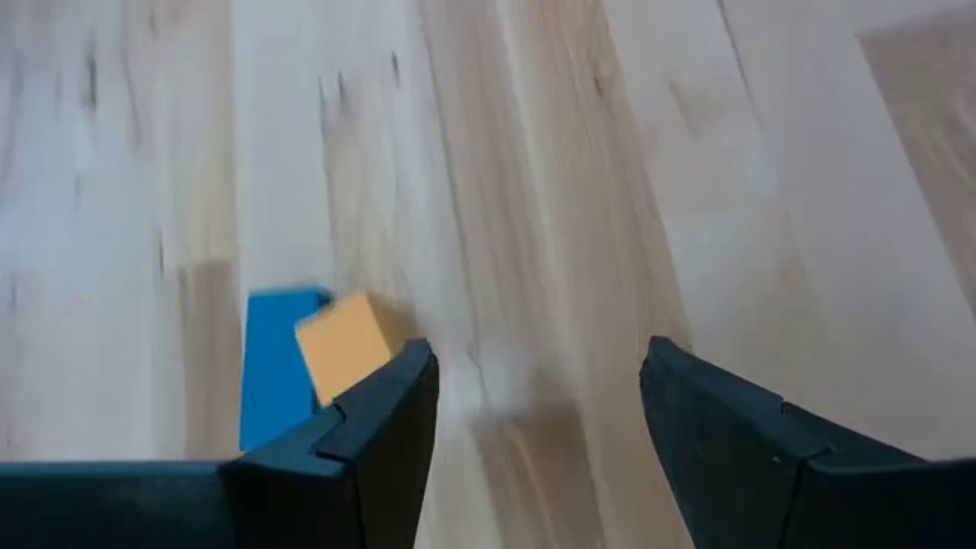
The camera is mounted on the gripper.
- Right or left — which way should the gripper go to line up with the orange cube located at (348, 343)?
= left
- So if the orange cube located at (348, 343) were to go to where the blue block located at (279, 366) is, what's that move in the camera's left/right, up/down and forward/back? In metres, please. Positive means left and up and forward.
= 0.031, -0.011, 0.018
